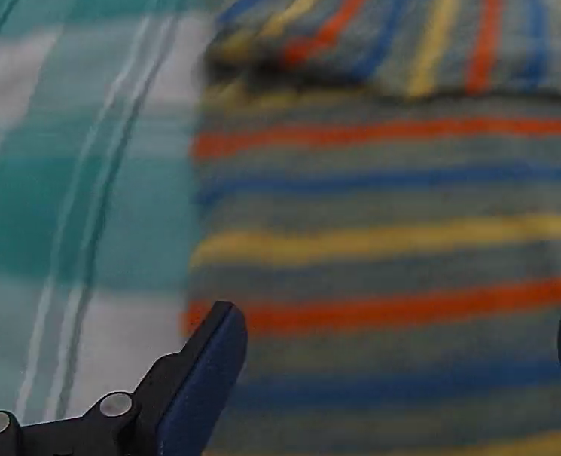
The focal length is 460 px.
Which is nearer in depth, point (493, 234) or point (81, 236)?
Point (493, 234) is the nearer one.
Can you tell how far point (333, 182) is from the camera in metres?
Looks like 0.179 m.
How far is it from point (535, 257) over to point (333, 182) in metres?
Approximately 0.082 m.
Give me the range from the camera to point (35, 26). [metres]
About 0.279 m from the camera.
